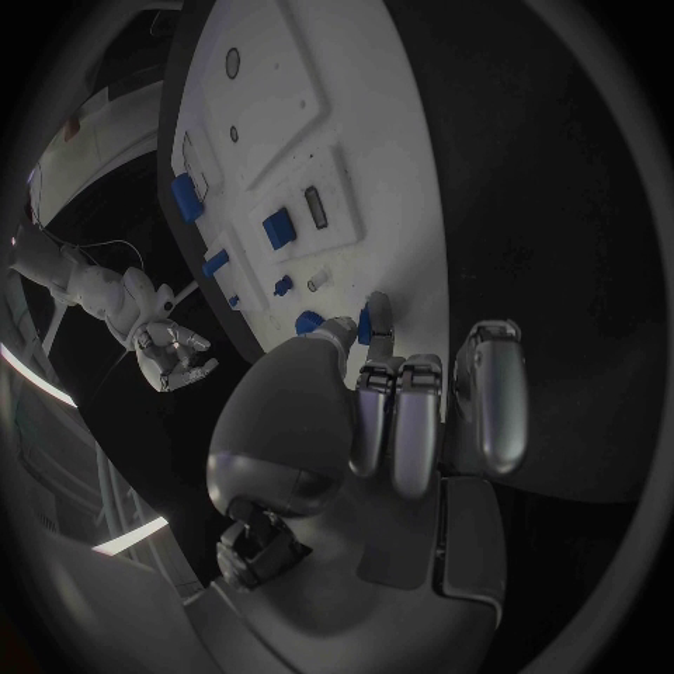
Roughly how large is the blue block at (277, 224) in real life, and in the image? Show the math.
Actual size ≈ 2.1 cm
Edge pixels: (273, 215), (286, 243)
Apparent size = sqrt((286 - 273)^2 + (243 - 215)^2) = 31 px
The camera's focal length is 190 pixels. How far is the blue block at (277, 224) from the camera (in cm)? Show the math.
Depth = focal length * actual size / apparent size = 190 * 2.1 / 31 = 12.9 cm
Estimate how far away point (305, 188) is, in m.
0.11
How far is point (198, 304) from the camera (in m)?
1.29
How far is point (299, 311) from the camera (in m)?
0.23
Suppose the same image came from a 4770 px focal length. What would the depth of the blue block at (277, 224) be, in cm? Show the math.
Depth = focal length * actual size / apparent size = 4770 * 2.1 / 31 = 323.1 cm
